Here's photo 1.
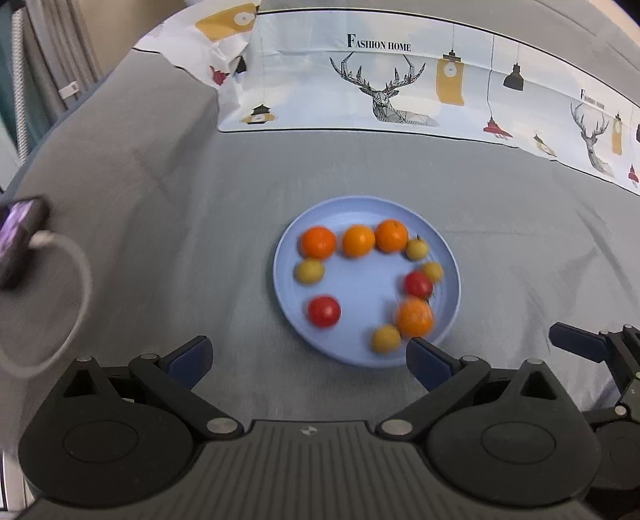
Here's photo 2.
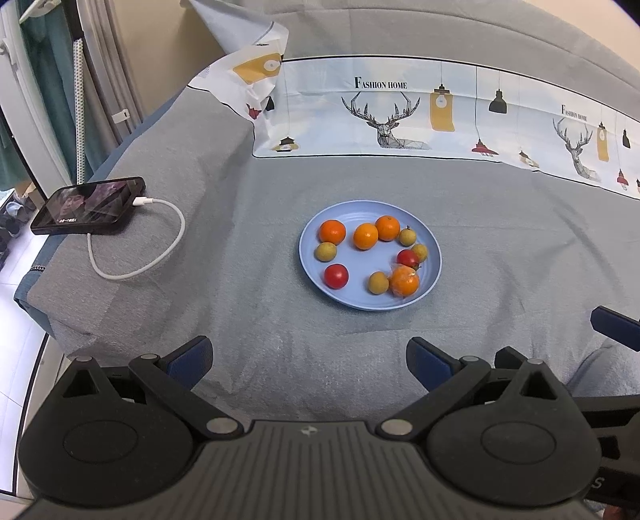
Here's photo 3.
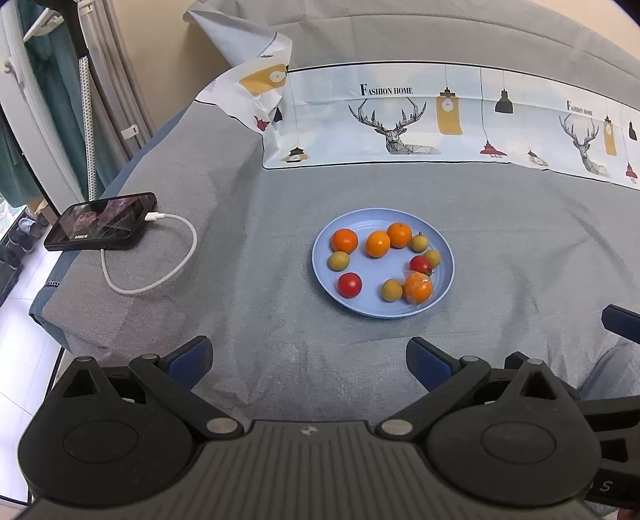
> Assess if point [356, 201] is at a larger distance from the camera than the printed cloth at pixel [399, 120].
No
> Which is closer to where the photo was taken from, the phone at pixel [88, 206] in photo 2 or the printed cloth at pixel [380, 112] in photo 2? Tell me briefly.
That would be the phone.
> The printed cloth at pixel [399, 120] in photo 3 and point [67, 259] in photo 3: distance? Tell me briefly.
72.2 cm
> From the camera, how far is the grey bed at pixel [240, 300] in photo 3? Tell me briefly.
39.6 cm, roughly.
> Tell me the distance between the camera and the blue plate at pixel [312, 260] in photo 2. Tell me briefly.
About 40.6 cm from the camera.
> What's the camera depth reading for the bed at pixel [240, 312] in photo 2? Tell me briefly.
Roughly 36.6 cm from the viewpoint.
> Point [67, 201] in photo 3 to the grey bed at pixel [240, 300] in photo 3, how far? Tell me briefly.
It comes to 89.4 cm.
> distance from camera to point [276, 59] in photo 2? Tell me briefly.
It's about 54.0 cm away.
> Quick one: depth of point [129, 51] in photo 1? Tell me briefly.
Roughly 27.7 cm.
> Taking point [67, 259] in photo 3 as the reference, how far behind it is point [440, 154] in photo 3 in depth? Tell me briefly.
34.2 cm.
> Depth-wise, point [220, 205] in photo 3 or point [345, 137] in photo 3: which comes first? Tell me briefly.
Point [220, 205] in photo 3, I think.
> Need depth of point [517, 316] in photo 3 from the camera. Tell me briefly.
It's roughly 32.9 cm from the lens.
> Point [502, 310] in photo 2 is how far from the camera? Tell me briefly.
Its depth is about 34.6 cm.
